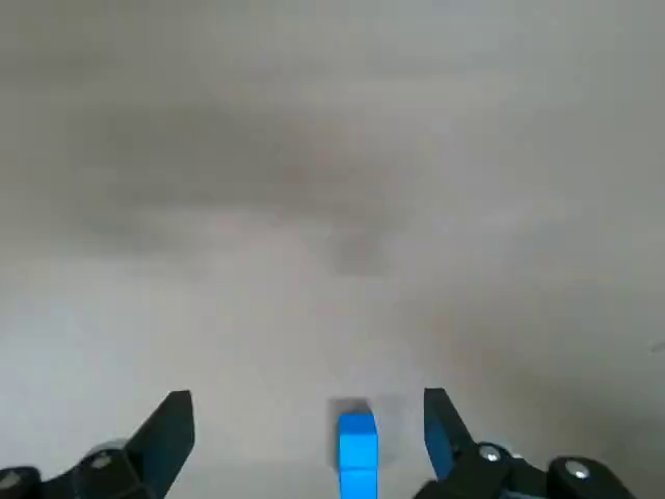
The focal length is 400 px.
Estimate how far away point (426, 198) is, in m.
0.209
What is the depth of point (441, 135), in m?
0.204
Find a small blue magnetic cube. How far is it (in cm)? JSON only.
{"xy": [358, 439], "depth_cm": 21.2}
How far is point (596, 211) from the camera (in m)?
0.213
